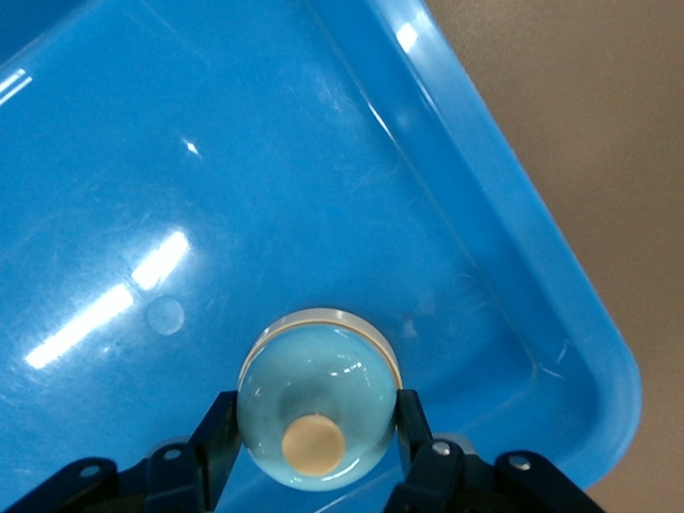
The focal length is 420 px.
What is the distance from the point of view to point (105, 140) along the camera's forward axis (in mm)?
155

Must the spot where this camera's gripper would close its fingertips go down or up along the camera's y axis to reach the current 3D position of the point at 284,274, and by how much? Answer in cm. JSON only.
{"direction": "up", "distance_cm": 5.3}

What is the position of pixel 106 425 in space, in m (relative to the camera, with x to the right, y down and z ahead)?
(-0.101, 0.071, 0.174)

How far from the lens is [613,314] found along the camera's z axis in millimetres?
167

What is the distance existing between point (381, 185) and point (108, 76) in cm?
10.9

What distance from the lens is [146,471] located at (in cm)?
10.6

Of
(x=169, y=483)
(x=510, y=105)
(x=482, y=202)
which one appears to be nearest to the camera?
(x=169, y=483)

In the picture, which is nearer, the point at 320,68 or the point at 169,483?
the point at 169,483

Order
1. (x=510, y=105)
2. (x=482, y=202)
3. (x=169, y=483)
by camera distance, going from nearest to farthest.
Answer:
(x=169, y=483), (x=482, y=202), (x=510, y=105)

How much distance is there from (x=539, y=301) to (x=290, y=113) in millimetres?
111

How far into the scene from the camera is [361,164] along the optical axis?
157 mm

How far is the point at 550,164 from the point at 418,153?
0.177ft

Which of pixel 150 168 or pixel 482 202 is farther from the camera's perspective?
pixel 150 168

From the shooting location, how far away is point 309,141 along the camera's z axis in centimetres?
15.6

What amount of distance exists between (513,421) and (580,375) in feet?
0.10

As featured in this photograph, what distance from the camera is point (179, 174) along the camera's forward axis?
15.7cm

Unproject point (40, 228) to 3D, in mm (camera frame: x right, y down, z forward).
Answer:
(-119, -12, 160)

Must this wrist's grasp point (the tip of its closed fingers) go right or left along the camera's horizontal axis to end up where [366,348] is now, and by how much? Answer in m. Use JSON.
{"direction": "right", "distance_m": 0.018}

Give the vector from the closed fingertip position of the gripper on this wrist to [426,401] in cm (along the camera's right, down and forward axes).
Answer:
(4.5, 0.0, 0.8)

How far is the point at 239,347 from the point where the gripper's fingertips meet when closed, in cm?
4.0

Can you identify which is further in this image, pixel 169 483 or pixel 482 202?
pixel 482 202

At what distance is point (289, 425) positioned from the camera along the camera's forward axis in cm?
13.2

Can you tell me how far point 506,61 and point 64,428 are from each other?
232 millimetres

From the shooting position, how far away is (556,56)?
153mm

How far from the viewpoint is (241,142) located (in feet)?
0.51

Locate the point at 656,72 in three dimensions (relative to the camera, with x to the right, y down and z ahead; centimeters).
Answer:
(11.7, -7.0, 15.3)

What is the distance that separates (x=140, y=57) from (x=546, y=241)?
0.16 m
